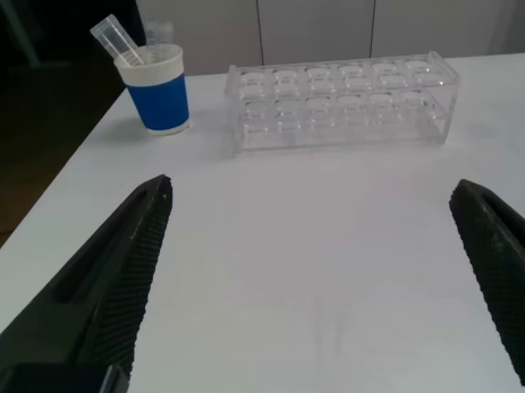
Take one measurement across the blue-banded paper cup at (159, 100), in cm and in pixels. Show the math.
Physical size ~ 8.8 cm
Edge pixels: (150, 64), (168, 134)
Size in pixels = sqrt((168 - 150)**2 + (134 - 64)**2) = 72 px
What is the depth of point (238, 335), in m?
0.245
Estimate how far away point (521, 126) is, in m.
0.421
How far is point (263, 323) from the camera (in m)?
0.251
